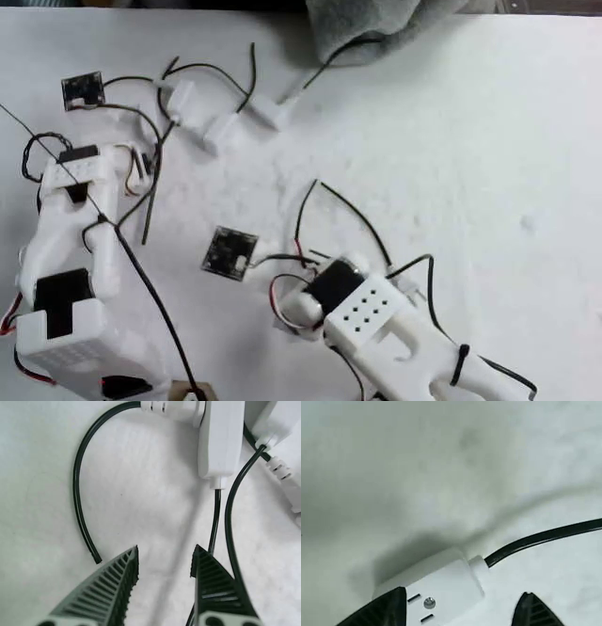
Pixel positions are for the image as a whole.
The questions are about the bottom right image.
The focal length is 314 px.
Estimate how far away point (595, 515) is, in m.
0.17
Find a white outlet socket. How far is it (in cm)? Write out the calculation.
Pixel: (440, 589)
Edges: (419, 563), (451, 619)
Size in the image = √((451 - 419)² + (619 - 563)²) = 64 px
Actual size ≈ 3.5 cm
Depth = focal length × actual size / size in the image = 314 × 3.5 / 64 = 17.2 cm
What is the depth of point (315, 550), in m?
0.16
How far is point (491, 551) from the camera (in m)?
0.17
